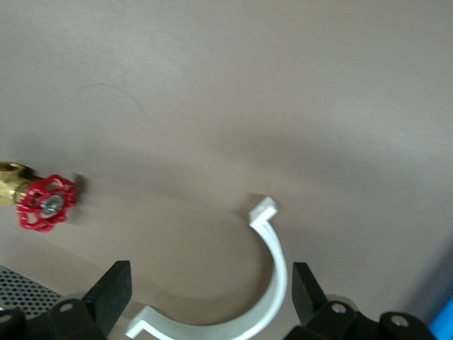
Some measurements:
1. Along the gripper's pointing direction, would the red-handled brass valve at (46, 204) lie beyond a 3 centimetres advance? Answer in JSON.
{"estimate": true}
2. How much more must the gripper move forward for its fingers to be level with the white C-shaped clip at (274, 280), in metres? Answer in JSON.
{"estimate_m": 0.100}
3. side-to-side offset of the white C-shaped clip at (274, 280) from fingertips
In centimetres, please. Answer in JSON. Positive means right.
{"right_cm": 5.5}
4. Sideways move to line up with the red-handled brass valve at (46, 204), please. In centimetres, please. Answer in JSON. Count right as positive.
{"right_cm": -14.2}
